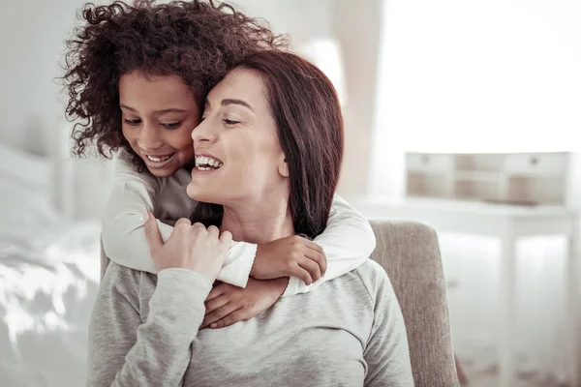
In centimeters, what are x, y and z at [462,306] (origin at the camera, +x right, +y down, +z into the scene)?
(79, 52, 318)

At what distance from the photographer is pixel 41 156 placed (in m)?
3.36

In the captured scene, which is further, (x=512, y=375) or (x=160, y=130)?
(x=512, y=375)

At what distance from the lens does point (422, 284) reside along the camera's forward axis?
1207 millimetres

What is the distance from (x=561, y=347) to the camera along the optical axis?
9.17 ft

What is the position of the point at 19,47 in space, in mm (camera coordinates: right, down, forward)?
(-1254, -675, 3197)

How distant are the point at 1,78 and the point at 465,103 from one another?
2131mm

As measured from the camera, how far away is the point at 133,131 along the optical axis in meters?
0.96

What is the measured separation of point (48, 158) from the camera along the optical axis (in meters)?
3.36

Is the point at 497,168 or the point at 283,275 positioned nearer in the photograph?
the point at 283,275

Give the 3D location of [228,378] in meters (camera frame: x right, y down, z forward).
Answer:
(-0.08, 0.23, 0.84)

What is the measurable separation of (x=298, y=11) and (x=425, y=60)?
2.96 feet

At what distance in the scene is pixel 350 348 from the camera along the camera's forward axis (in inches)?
36.3

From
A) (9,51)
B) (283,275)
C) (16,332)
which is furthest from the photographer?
(9,51)

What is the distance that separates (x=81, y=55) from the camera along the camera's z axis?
0.97 m

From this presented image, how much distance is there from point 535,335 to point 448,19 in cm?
147

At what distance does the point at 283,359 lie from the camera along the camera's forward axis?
874 mm

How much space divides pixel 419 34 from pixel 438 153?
0.68 metres

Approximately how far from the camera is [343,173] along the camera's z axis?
3.95 m

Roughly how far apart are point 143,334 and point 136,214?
0.20m

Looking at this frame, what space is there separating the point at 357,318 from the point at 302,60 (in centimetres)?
37

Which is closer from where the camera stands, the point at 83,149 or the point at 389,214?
the point at 83,149

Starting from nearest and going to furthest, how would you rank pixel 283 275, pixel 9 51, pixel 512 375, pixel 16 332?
pixel 283 275, pixel 16 332, pixel 512 375, pixel 9 51
